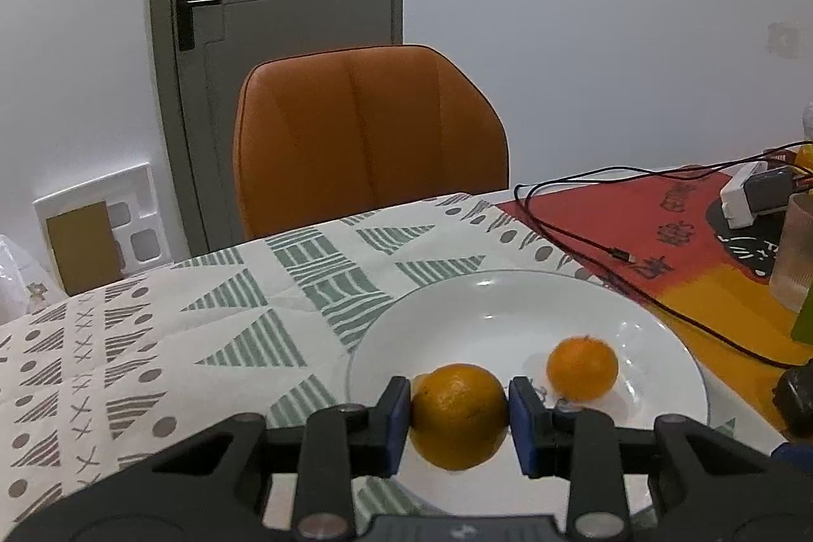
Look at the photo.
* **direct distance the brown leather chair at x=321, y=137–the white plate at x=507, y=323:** 493 mm
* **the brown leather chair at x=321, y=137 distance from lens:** 675 mm
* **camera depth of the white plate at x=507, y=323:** 324 mm
